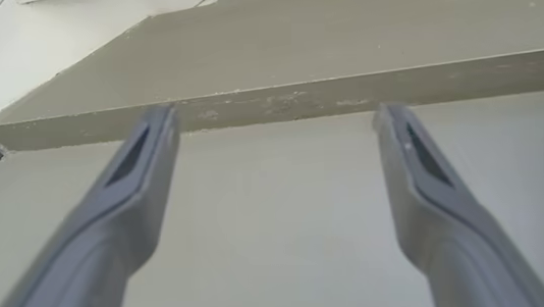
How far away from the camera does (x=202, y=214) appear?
705 millimetres

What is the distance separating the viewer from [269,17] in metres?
0.82

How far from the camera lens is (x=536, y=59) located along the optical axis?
60.6 cm

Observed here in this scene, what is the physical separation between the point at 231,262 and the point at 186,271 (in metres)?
0.06

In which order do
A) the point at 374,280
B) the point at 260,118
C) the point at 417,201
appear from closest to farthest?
the point at 417,201, the point at 374,280, the point at 260,118

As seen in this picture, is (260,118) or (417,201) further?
(260,118)

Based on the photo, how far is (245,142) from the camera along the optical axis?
76.1cm

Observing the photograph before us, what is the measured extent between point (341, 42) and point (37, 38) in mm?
551

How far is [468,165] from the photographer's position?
61.3 centimetres

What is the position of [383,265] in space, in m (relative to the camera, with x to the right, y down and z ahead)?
(0.124, 0.123, 0.579)

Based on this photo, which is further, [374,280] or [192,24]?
[192,24]

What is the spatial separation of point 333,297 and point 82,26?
0.67 metres

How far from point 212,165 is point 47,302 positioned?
2.269 feet

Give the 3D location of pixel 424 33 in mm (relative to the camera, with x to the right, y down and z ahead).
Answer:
(211, -166, 675)

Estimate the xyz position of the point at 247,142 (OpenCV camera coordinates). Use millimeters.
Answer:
(-38, -17, 760)

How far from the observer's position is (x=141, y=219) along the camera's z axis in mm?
86

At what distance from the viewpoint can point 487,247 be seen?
2.95 inches

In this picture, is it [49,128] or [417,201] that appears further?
[49,128]

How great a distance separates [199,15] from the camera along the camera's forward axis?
2.940 ft

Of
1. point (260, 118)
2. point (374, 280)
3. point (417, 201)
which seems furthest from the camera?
point (260, 118)

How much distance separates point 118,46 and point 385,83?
1.706 ft

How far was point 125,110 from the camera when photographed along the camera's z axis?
0.80 m

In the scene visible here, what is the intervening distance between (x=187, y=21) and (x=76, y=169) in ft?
1.07
